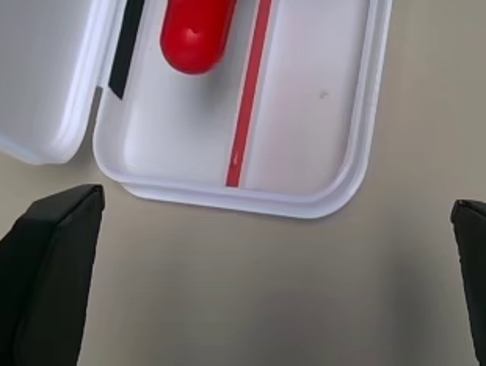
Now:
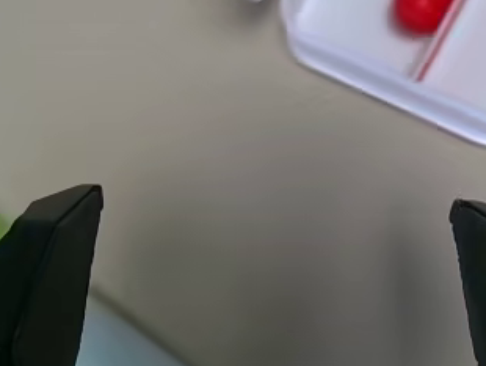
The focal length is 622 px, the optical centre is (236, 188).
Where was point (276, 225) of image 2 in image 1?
[162, 352]
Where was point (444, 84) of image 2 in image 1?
[260, 180]
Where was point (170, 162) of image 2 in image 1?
hidden
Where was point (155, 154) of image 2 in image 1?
hidden
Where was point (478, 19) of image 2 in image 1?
[272, 111]
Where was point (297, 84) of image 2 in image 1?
[140, 217]
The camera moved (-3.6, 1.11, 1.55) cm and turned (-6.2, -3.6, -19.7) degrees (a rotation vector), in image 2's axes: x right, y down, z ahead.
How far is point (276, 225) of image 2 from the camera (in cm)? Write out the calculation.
Same point in image 1: (162, 352)
Lens distortion: small
With the camera's turn undone = (162, 352) rotated by (6.2, 3.6, 19.7) degrees = (164, 255)
Disparity in x = 164 - 276 = -112 px
Pixels from centre = 164 - 236 = -72 px
Depth = (focal length * move right - pixels from centre * move ahead) / disparity = (622 * (-3.6) - (-72) * 1.55) / (-112) = (-2239.2 - (-111.6)) / (-112) = -2127.6 / (-112) = 19.0 cm
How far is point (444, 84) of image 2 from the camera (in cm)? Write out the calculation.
Same point in image 1: (260, 180)
Lens distortion: small
With the camera's turn undone = (260, 180) rotated by (6.2, 3.6, 19.7) degrees = (312, 129)
Disparity in x = 312 - 444 = -132 px
Pixels from centre = 312 - 236 = 76 px
Depth = (focal length * move right - pixels from centre * move ahead) / disparity = (622 * (-3.6) - 76 * 1.55) / (-132) = (-2239.2 - 117.8) / (-132) = -2357 / (-132) = 17.9 cm
